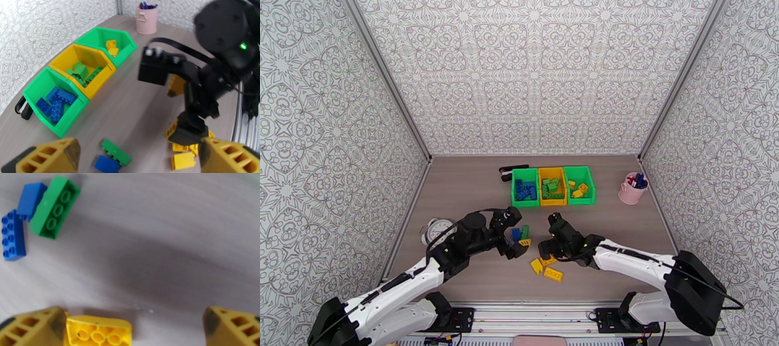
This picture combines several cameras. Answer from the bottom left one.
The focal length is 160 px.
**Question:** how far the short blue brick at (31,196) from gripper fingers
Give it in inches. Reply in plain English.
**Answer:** The gap from the gripper tips to the short blue brick at (31,196) is around 6.3in.

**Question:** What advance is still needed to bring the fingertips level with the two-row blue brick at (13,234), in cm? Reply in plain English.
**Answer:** Depth-wise, along the approach, the two-row blue brick at (13,234) lies in front of the fingers by 8.3cm.

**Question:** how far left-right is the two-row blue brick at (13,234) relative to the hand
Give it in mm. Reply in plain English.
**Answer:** In the left-right direction, the two-row blue brick at (13,234) is displaced from the claw by 160mm to the left.

